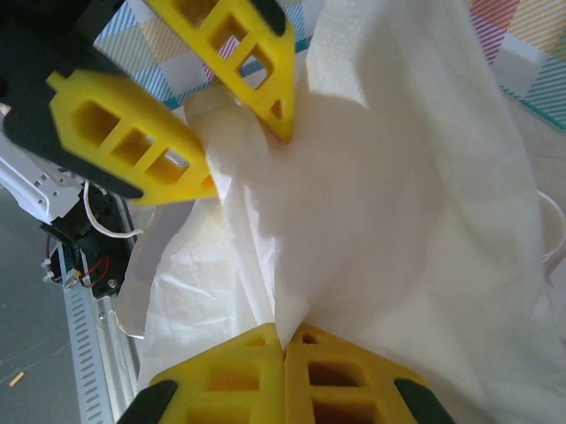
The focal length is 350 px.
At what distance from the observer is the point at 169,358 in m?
0.124

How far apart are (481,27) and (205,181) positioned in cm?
75.6

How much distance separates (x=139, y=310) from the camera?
0.820 ft

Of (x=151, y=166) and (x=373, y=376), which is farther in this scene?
(x=151, y=166)

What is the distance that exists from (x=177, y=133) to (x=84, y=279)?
545mm

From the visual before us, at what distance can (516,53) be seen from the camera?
614mm

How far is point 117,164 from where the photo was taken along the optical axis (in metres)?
0.099

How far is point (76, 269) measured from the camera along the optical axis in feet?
1.871

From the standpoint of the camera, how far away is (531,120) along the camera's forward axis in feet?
1.981

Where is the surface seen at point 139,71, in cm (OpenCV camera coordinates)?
(-29.4, -29.8, 72.7)

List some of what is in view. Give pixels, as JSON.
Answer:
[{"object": "napkin", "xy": [398, 221]}]

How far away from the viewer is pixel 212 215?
0.408 ft

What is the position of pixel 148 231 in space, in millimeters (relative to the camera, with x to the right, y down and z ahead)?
(-102, 15, 272)

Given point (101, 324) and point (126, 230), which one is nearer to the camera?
point (101, 324)

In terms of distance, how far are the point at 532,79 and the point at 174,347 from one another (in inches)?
29.24

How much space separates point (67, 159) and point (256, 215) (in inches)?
2.13

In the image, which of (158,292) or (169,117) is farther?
(158,292)

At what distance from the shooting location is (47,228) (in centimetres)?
47.6
